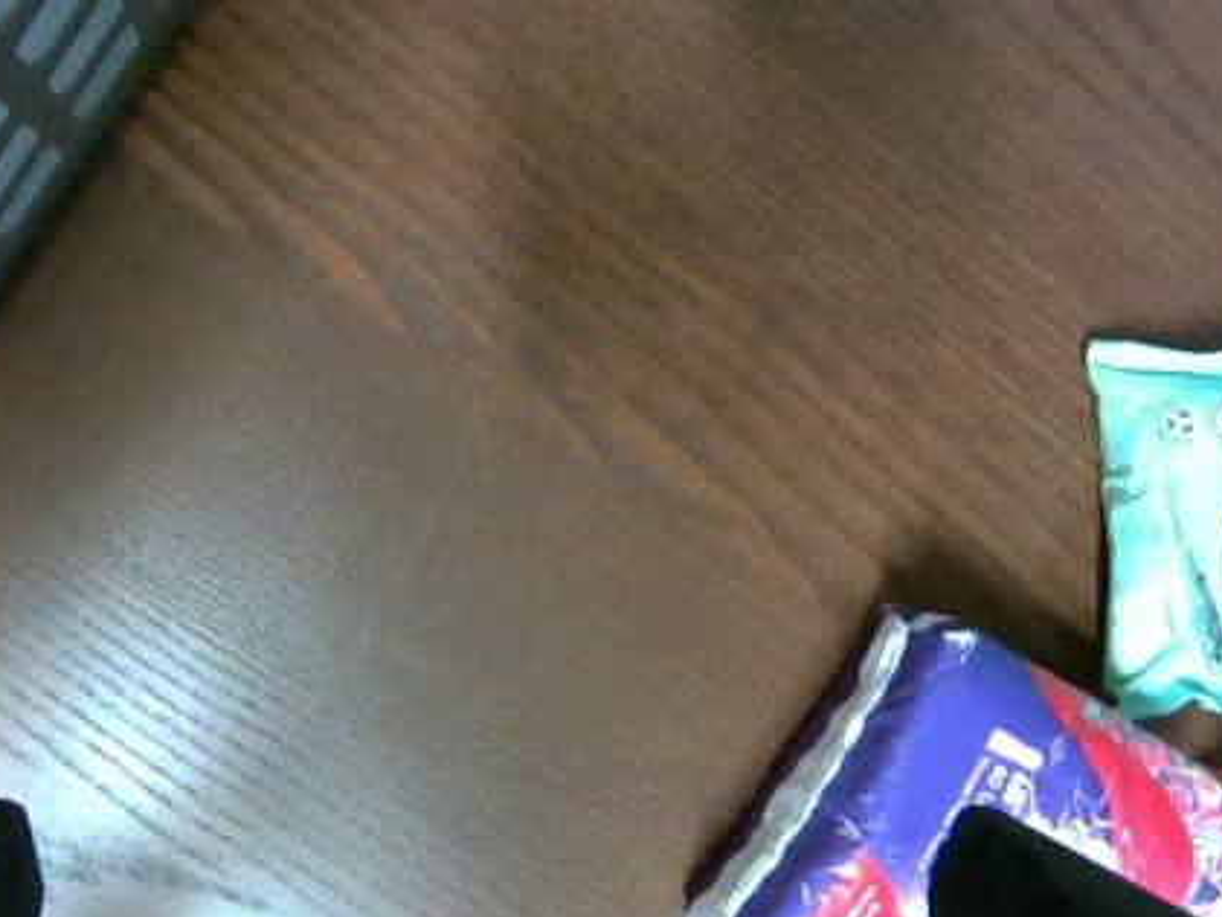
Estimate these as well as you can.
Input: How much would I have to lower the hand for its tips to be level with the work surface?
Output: 21.3 centimetres.
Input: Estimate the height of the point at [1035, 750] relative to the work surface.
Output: 5.5 centimetres.
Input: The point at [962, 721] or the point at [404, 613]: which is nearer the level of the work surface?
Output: The point at [404, 613].
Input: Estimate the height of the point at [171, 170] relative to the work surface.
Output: 0.0 centimetres.
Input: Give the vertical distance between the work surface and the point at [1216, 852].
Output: 5.5 centimetres.
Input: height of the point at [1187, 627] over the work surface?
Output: 2.9 centimetres.
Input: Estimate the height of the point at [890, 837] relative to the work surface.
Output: 5.5 centimetres.
